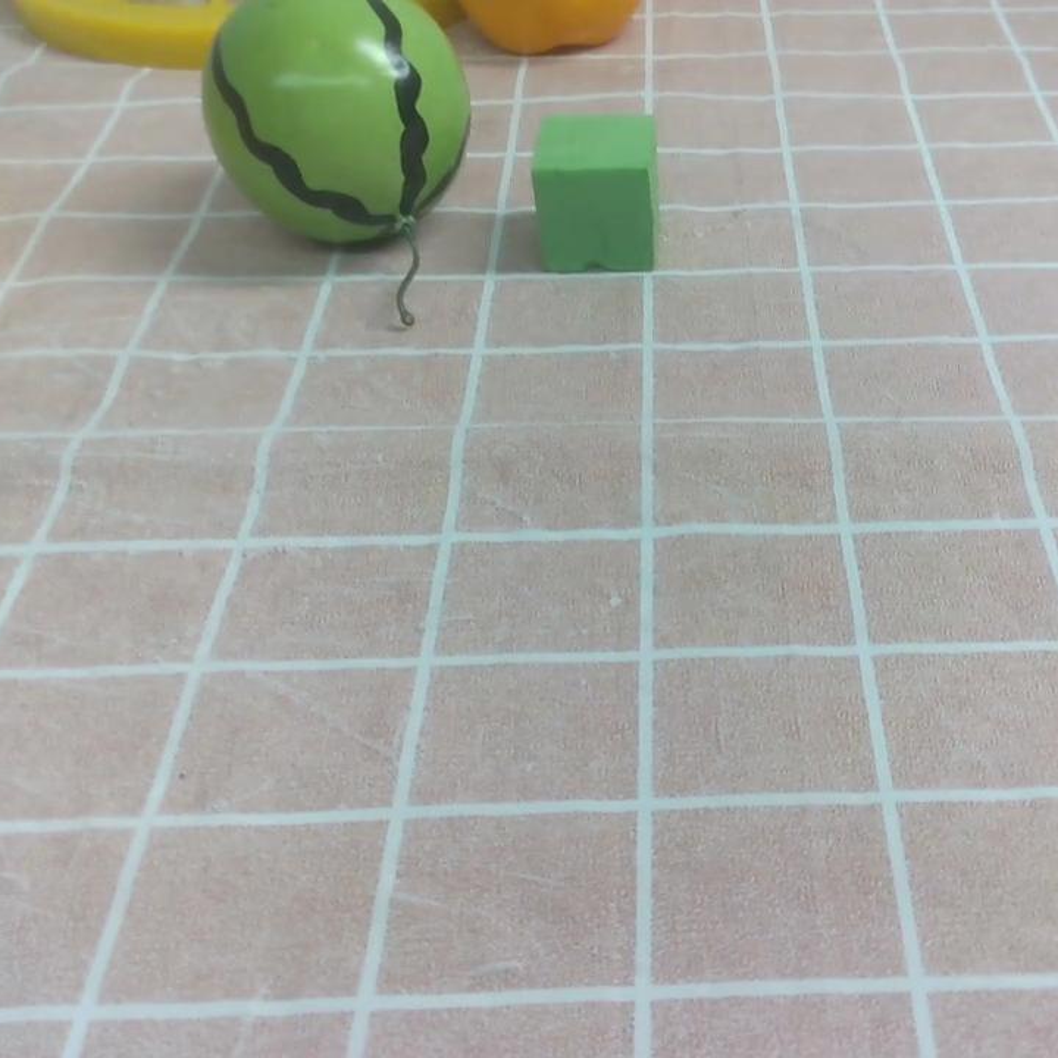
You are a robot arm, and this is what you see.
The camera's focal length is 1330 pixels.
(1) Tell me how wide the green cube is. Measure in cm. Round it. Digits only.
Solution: 4
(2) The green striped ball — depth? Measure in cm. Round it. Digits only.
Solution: 38
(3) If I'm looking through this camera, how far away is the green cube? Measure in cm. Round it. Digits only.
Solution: 40
